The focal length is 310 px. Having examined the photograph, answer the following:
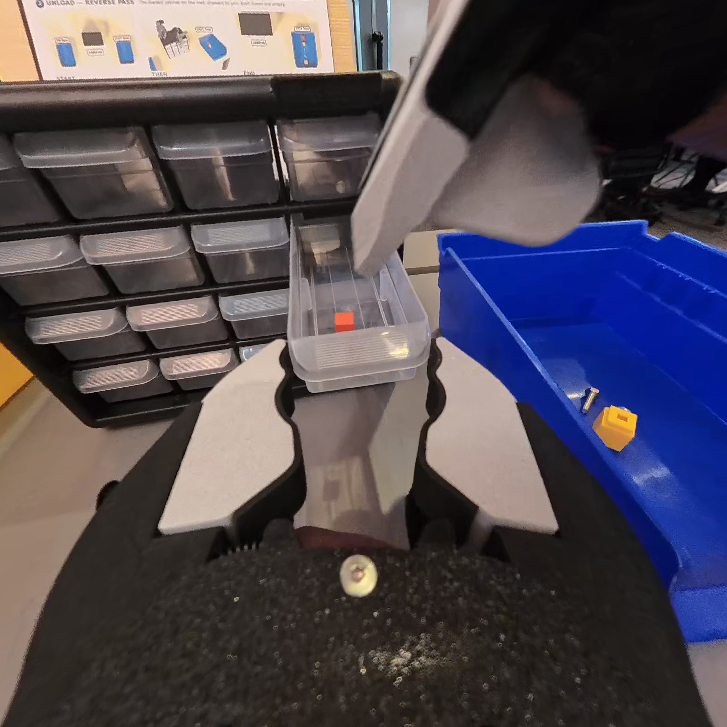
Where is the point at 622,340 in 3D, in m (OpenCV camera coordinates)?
(0.272, -0.024, 0.321)

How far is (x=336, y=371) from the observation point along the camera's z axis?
0.383 feet

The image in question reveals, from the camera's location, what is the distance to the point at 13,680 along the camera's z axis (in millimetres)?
148

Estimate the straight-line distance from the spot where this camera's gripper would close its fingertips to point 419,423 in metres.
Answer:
0.136

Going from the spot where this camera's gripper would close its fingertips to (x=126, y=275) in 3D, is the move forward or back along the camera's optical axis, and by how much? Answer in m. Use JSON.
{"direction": "forward", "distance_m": 0.049}

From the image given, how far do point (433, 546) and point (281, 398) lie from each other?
0.059 metres

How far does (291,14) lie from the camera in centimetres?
31.2

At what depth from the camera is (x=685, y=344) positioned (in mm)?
266

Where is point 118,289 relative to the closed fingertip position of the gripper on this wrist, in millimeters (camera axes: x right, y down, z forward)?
(-157, -38, 54)

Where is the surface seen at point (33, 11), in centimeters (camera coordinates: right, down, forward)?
(-30.7, -32.7, 28.4)

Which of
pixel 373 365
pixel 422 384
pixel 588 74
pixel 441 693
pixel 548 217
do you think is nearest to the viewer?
pixel 441 693

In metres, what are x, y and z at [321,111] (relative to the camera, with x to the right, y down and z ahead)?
(-0.021, -0.124, 0.151)

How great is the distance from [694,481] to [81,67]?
0.624 m

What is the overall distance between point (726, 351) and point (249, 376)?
0.349m

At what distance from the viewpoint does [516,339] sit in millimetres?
170

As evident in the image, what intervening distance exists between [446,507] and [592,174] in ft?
0.297

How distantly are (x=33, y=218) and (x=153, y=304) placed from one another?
2.65 inches

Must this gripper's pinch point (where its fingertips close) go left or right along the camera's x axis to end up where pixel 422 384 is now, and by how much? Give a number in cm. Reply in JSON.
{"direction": "right", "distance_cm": 5.7}

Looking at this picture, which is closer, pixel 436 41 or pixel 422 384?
pixel 436 41

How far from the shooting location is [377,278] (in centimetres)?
16.3

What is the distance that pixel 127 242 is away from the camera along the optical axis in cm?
17.5

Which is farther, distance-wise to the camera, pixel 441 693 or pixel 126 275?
pixel 126 275

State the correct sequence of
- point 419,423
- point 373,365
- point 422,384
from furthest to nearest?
point 422,384 → point 419,423 → point 373,365

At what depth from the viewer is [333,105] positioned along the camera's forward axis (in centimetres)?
14.8

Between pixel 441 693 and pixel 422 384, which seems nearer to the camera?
pixel 441 693

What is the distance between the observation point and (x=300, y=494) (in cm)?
7.6

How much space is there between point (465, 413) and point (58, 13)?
506 mm
